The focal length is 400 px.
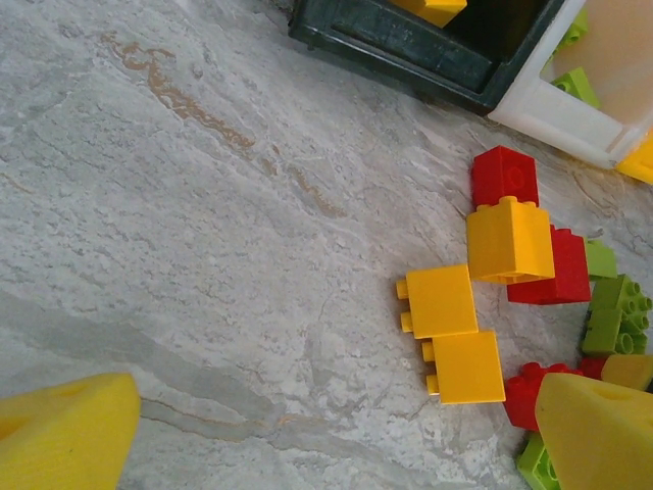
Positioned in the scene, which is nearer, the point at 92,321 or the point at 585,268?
the point at 92,321

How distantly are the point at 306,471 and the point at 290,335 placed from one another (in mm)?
55

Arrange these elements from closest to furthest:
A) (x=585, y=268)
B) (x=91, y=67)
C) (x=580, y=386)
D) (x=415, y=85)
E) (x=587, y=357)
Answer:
(x=580, y=386) < (x=91, y=67) < (x=415, y=85) < (x=585, y=268) < (x=587, y=357)

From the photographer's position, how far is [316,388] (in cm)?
17.1

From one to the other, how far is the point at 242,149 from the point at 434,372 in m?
0.14

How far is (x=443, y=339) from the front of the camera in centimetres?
18.8

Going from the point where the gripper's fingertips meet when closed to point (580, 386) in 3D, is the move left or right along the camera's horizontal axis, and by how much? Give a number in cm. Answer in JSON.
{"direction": "right", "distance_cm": 4.9}

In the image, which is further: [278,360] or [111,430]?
[278,360]

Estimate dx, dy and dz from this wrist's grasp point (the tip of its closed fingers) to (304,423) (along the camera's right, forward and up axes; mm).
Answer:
(-12, 73, -39)

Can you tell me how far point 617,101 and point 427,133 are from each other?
14.7cm

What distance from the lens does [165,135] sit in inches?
6.38

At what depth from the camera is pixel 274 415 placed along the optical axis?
161mm

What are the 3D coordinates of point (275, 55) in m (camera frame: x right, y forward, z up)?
(-0.027, 0.195, 0.093)

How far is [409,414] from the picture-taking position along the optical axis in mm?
191

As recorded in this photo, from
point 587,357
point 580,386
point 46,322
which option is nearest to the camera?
point 580,386

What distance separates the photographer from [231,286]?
0.16 meters

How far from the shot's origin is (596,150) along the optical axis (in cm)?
26.0

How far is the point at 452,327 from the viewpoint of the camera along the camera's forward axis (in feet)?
0.60

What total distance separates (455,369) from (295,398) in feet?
0.25

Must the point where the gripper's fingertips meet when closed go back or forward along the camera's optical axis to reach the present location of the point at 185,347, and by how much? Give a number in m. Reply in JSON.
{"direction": "forward", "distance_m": 0.057}

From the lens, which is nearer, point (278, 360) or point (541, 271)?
point (278, 360)

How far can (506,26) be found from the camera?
20.8cm

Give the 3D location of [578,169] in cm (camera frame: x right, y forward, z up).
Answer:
(19.1, 30.7, 5.8)

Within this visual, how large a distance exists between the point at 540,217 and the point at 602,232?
12.8cm

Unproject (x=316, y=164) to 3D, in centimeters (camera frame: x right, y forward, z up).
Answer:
(-0.7, 19.4, 3.9)

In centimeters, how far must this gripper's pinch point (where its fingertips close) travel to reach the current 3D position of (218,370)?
7.7
